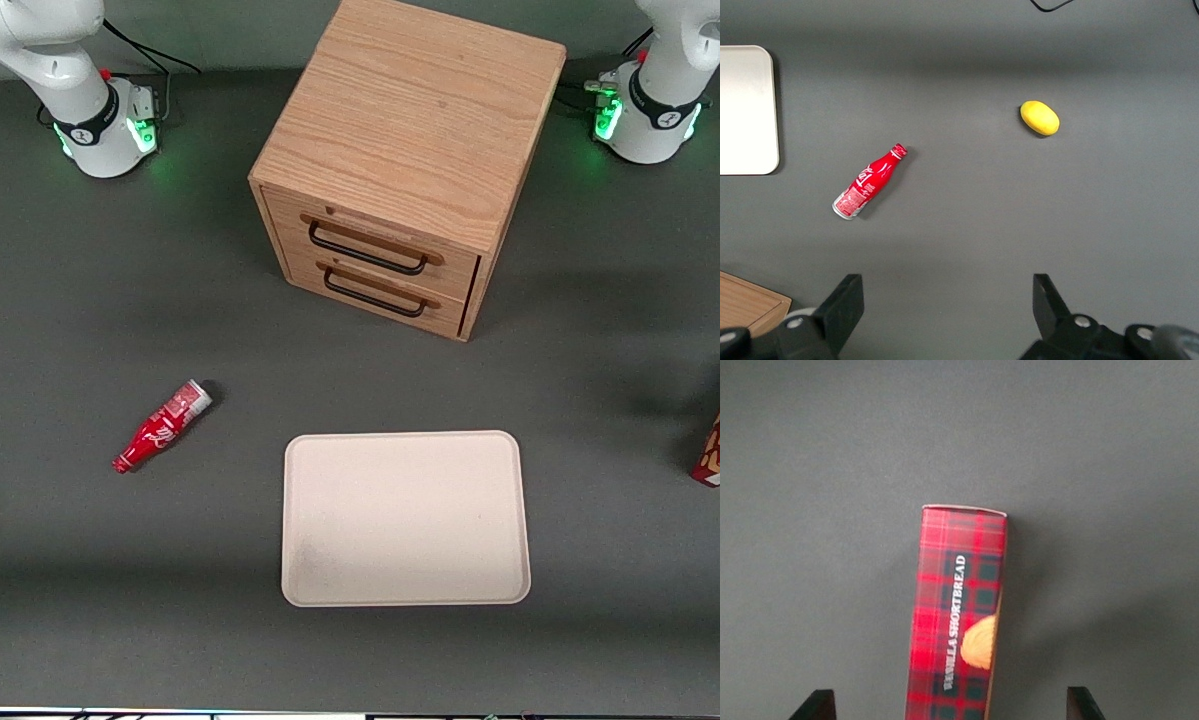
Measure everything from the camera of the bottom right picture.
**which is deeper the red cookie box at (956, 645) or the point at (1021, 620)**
point at (1021, 620)

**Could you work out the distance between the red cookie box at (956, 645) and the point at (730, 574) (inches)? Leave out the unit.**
8.3

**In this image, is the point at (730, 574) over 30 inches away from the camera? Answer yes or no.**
No

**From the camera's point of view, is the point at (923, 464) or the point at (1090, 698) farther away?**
point at (923, 464)

